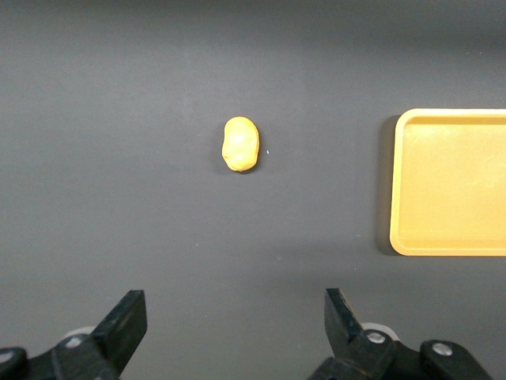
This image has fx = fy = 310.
Along the gripper's forward direction, how far do the fingertips have left to the yellow potato? I need it in cm. Round it. Reply in plain English.
Looking down the gripper's axis, the fingertips are behind the yellow potato by 36 centimetres.
